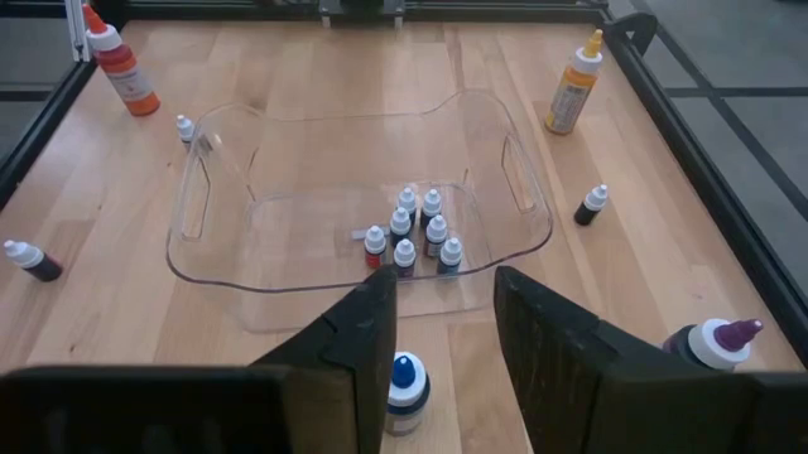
How far do I shift left or right to line up with the small bottle at [711, 344] in cm?
Answer:
Something like 17.7 centimetres right.
How far must I push the gripper forward so the fingertips line up with the small bottle at [711, 344] in cm?
Answer:
11.2 centimetres more.
